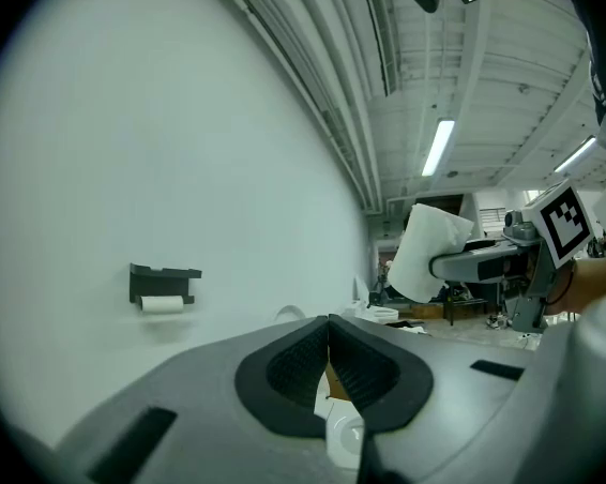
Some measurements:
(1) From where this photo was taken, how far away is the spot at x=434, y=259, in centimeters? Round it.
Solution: 15 centimeters.
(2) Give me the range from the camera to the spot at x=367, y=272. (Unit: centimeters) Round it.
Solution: 353 centimeters.
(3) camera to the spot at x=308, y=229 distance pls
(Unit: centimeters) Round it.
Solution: 118 centimeters.
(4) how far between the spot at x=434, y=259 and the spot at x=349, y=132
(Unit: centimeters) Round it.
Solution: 182 centimeters.
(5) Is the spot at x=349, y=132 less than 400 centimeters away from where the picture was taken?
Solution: Yes.
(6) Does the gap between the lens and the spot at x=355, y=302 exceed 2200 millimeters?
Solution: No.
